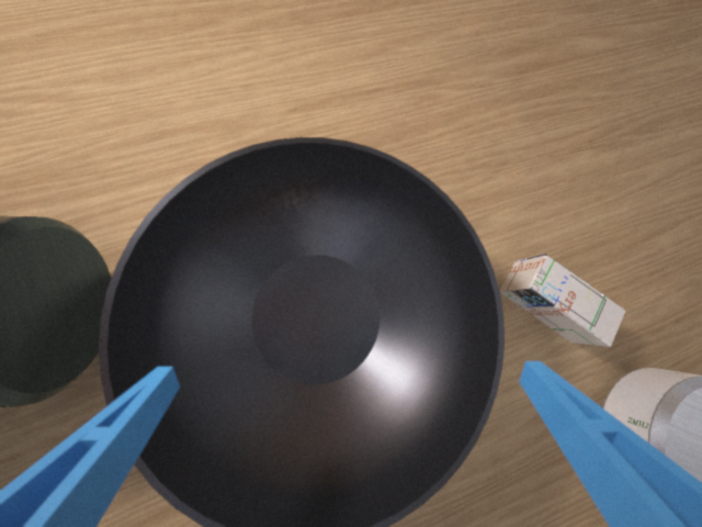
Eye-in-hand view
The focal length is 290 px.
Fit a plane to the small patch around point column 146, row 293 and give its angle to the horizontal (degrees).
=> 67°
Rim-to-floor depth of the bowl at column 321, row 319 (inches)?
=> 2.0 in
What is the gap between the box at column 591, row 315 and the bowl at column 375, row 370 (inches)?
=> 1.8 in
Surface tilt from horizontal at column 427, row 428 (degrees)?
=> 60°
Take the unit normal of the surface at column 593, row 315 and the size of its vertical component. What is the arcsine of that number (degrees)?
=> 90°
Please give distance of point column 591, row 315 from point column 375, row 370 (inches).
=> 5.0 in
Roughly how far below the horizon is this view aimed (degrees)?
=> 78°
